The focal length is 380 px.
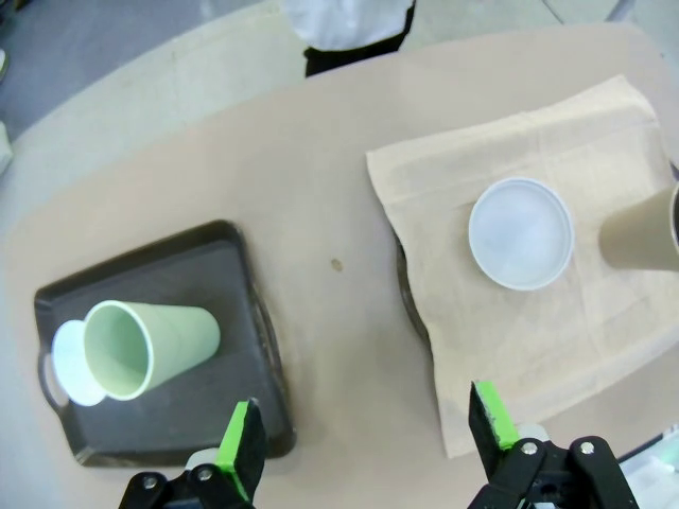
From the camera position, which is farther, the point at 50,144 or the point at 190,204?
the point at 50,144

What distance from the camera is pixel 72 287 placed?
0.429 metres

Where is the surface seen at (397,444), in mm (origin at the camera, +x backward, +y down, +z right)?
(-426, 220, 78)

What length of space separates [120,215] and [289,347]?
0.890 feet

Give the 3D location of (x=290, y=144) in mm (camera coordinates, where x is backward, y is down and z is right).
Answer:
(-442, -141, -51)

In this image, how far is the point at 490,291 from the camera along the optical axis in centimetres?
41.9

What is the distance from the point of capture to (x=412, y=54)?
0.448m

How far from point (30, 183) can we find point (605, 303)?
74.70 inches

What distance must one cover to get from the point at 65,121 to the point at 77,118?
7.6 centimetres

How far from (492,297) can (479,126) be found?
207mm

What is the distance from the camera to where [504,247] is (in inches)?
15.99

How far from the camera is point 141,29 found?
1292 millimetres

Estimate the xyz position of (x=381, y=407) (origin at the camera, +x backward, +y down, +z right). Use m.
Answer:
(-0.428, 0.170, 0.057)

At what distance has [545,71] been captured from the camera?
1.467ft

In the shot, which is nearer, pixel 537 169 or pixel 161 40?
pixel 537 169

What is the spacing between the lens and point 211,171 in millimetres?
441

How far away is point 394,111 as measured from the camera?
1.456 feet

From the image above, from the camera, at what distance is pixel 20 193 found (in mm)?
1265

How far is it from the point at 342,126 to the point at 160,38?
4.398 feet

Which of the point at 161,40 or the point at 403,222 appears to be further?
the point at 161,40

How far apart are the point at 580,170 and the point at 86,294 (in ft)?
2.172
